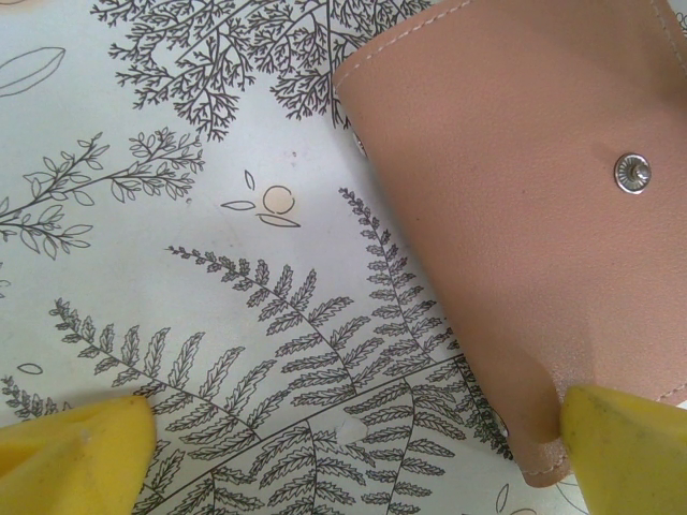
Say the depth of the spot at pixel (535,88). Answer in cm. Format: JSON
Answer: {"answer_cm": 9.3}
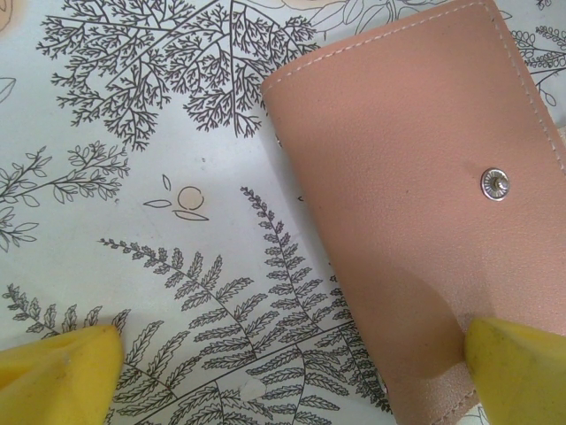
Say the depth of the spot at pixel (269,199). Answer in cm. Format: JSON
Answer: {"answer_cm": 10.4}
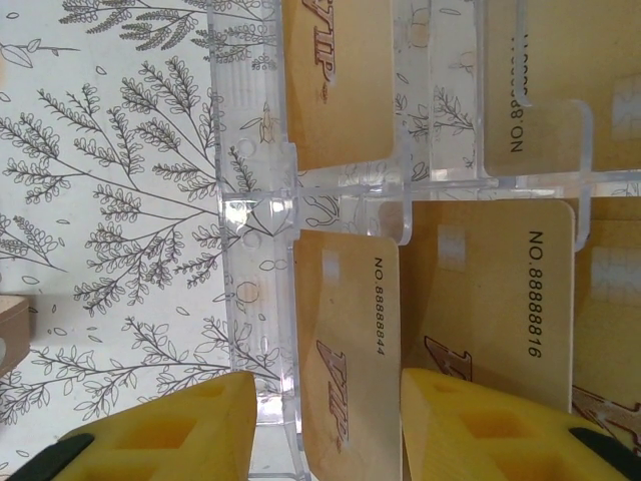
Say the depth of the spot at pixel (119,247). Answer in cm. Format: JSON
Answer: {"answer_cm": 15.6}
